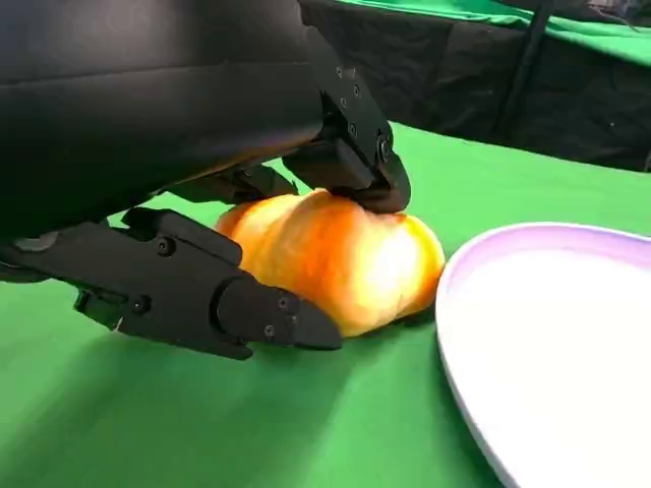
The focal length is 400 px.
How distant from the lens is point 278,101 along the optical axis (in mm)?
78

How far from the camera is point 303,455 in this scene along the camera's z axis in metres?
0.126

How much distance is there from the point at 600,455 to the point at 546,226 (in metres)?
0.114

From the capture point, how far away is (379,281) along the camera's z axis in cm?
13.6

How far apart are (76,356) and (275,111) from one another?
131 mm

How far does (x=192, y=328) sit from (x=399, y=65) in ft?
2.491

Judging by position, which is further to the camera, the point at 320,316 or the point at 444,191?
the point at 444,191

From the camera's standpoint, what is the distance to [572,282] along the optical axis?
0.669 feet

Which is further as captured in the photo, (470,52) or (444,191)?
(470,52)

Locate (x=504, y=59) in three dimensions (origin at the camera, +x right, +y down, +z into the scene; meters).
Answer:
(0.288, -0.311, 0.661)

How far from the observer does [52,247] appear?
69 millimetres

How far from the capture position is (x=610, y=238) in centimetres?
21.3

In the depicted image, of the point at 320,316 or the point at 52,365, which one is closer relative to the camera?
the point at 320,316

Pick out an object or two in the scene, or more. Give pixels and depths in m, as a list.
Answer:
- bread [346,260]: 0.127 m
- plate [549,346]: 0.172 m

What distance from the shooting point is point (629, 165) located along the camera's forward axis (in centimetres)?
66.1

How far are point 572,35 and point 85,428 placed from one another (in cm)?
77.1

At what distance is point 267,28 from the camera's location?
0.250 ft

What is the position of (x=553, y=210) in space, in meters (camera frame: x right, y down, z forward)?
(0.164, -0.025, 0.292)
